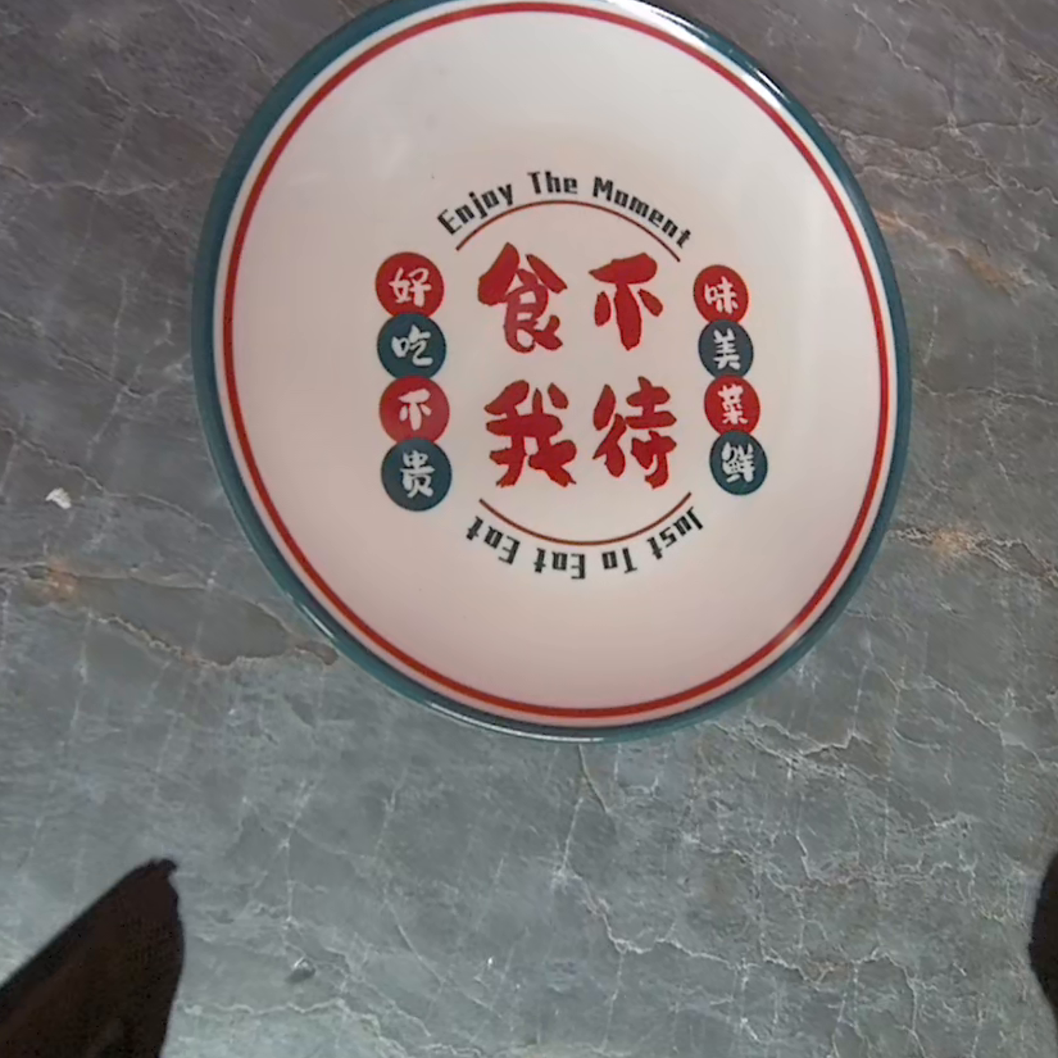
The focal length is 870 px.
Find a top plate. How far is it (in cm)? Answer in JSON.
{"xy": [554, 346], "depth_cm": 25.1}
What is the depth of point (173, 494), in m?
0.229
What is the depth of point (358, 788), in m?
0.229
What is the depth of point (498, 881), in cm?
23.6
